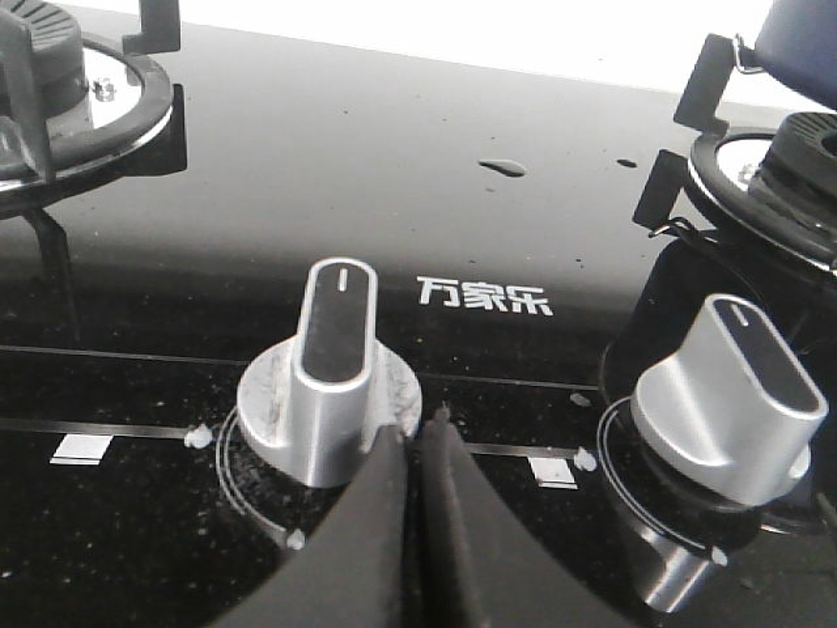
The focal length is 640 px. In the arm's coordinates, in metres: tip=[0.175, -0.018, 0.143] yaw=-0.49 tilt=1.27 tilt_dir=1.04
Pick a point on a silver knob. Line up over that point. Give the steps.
Silver knob: at (334, 380)
Spot straight below the gripper: (387, 576)
Offset right in the image ≈ -0.017 m
Offset up in the image ≈ 0.017 m
Image right, in the arm's axes = (cos(yaw), sin(yaw)) = (cos(-0.49), sin(-0.49)) = (0.882, -0.471)
Image up, in the arm's axes = (-sin(yaw), cos(yaw)) = (0.471, 0.882)
Move = offset right × image right + offset up × image up = -0.017 × (0.882, -0.471) + 0.017 × (0.471, 0.882) = (-0.007, 0.023) m
Goal = tip + move = (0.175, -0.018) + (-0.007, 0.023) = (0.168, 0.005) m
Distance to move = √((-0.007)² + 0.023²) = 0.024 m
Lined up already (within 0.02 m)? 0.024 ≥ 0.02, so no
